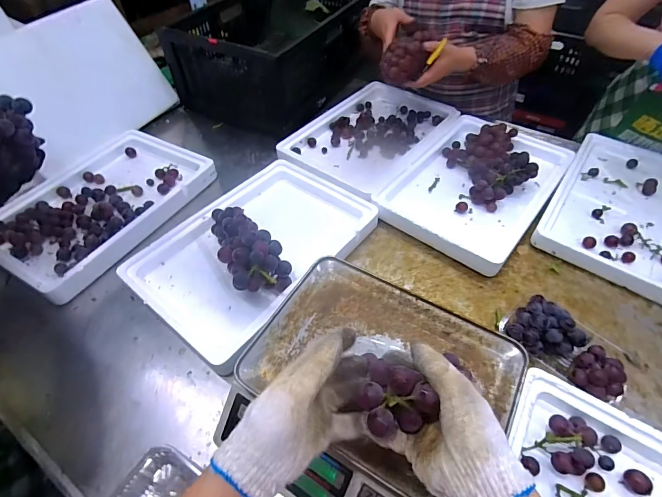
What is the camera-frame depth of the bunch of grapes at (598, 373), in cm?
56.0
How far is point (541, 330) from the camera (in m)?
0.558
